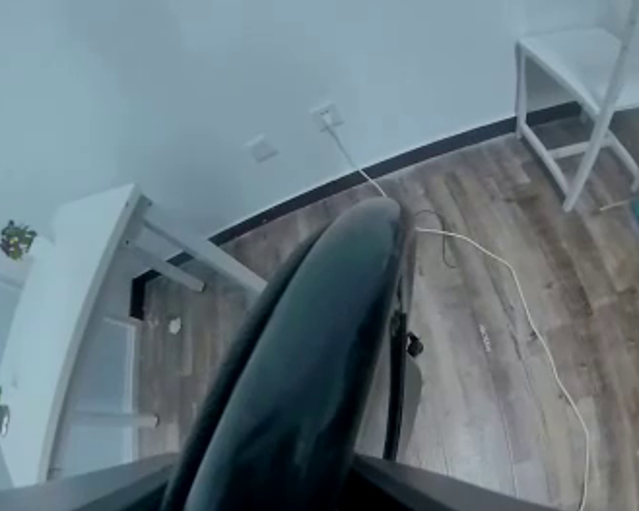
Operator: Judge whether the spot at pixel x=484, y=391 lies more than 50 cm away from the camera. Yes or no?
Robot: yes
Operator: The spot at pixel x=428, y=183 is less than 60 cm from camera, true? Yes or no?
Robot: no
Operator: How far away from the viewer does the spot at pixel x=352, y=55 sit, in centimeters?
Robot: approx. 85 cm
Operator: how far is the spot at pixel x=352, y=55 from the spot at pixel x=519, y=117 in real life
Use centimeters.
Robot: approx. 73 cm
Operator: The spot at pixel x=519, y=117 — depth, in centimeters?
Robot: approx. 108 cm
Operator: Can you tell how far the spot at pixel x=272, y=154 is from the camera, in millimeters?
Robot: approx. 1099 mm
